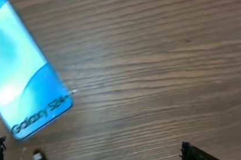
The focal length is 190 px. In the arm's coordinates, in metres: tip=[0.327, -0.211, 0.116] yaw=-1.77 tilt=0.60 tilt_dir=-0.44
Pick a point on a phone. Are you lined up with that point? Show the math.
Phone: pixel (4, 65)
Going straight down, the gripper lands at: (75, 130)
Gap right in the image ~ -0.080 m
Gap up in the image ~ 0.072 m
Image right, in the arm's axes = (cos(yaw), sin(yaw)) = (cos(-1.77), sin(-1.77)) = (-0.198, -0.980)
Image up, in the arm's axes = (-sin(yaw), cos(yaw)) = (0.980, -0.198)
Move = gap right * image right + gap up * image up = -0.080 * (-0.198, -0.980) + 0.072 * (0.980, -0.198) = (0.086, 0.064) m
New position = tip + move = (0.327, -0.211) + (0.086, 0.064) = (0.413, -0.147) m
Length of the move = sqrt(0.086**2 + 0.064**2) = 0.107 m
Lined up (within 0.02 m)? 0.107 >= 0.02, so no
